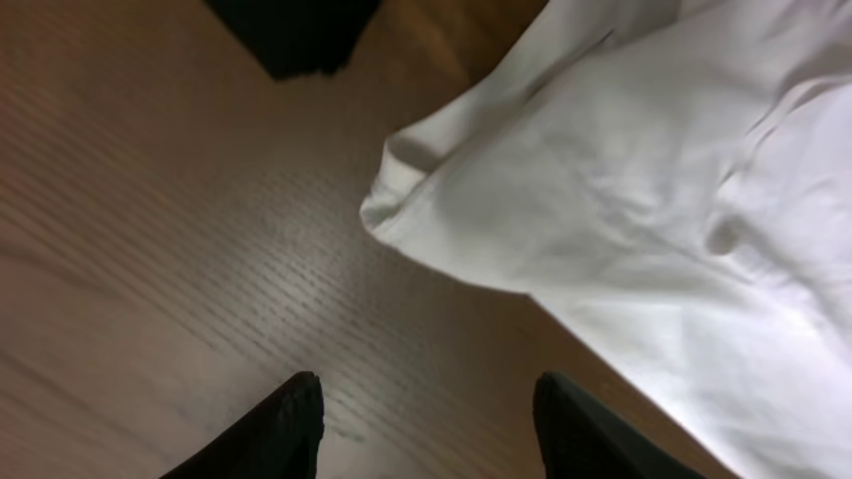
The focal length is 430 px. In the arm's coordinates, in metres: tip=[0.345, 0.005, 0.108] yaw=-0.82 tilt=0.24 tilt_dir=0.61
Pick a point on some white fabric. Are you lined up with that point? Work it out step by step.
White fabric: at (622, 185)
Where the gripper would land: (420, 258)
Offset right in the picture ≈ 0.095 m
Offset up in the picture ≈ 0.036 m
Picture right, in the arm's axes = (cos(yaw), sin(yaw)) = (cos(-0.82), sin(-0.82)) = (0.682, -0.731)
Picture up, in the arm's axes = (-sin(yaw), cos(yaw)) = (0.731, 0.682)
Move = offset right * picture right + offset up * picture up = 0.095 * (0.682, -0.731) + 0.036 * (0.731, 0.682) = (0.091, -0.045) m
New position = tip + move = (0.345, 0.005) + (0.091, -0.045) = (0.436, -0.040) m
Distance to move = sqrt(0.091^2 + (-0.045)^2) = 0.102 m
Lined up (within 0.02 m)? 0.102 >= 0.02, so no
